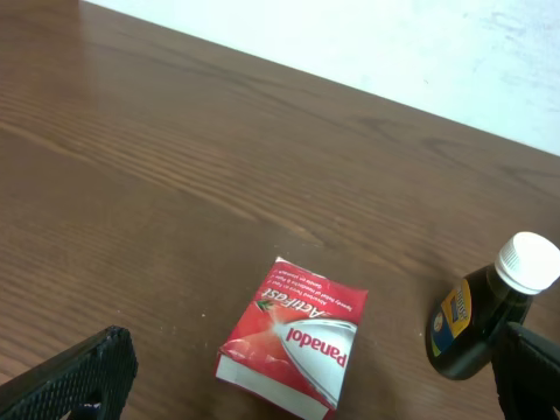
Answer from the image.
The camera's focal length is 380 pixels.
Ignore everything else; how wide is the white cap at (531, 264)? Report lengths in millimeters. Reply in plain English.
A grasp on the white cap at (531, 264) requires a jaw opening of about 30 mm.

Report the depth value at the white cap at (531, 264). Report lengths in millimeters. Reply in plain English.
In camera coordinates, the white cap at (531, 264) has a depth of 203 mm.

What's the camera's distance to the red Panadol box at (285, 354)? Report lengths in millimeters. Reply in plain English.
The red Panadol box at (285, 354) has a depth from the camera of 216 mm.

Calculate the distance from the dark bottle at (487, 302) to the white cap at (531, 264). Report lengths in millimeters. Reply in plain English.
distance from the dark bottle at (487, 302) to the white cap at (531, 264) is roughly 36 mm

